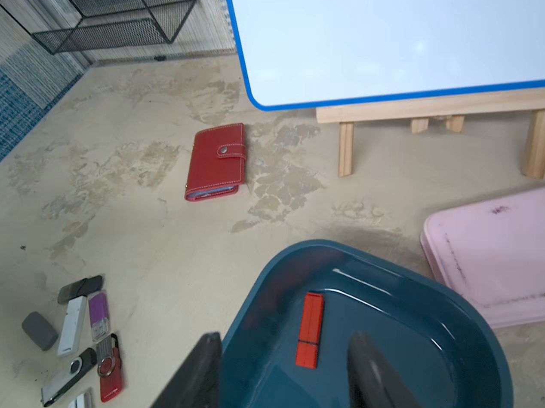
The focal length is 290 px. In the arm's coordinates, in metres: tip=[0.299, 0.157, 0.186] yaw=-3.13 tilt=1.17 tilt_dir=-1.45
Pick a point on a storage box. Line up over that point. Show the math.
Storage box: pixel (457, 334)
Where the gripper would land: (340, 406)
Gap right in the picture ≈ 0.088 m
Gap up in the picture ≈ 0.034 m
Picture right, in the arm's axes = (cos(yaw), sin(yaw)) = (cos(-3.13), sin(-3.13)) = (-1.000, -0.012)
Picture up, in the arm's axes = (-sin(yaw), cos(yaw)) = (0.012, -1.000)
Move = gap right · picture right + gap up · picture up = 0.088 · (-1.000, -0.012) + 0.034 · (0.012, -1.000) = (-0.088, -0.035) m
Goal = tip + move = (0.299, 0.157) + (-0.088, -0.035) = (0.211, 0.122) m
Length of the move = √((-0.088)² + (-0.035)²) = 0.095 m
Already lined up (within 0.02 m)? 0.095 ≥ 0.02, so no
